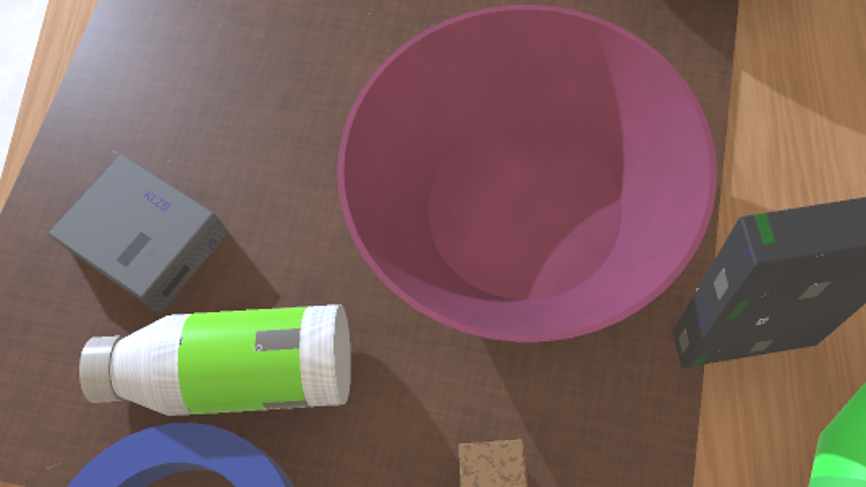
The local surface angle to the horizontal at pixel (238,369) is 26°.
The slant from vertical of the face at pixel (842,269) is 0°.
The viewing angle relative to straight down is 23°.
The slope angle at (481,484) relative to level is 0°.
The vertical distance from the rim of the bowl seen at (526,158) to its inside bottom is 6 cm.
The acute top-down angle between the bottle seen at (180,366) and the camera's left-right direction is 2°.
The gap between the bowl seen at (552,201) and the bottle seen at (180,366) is 3 cm.
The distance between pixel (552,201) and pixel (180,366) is 20 cm.
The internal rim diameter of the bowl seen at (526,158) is 17 cm.
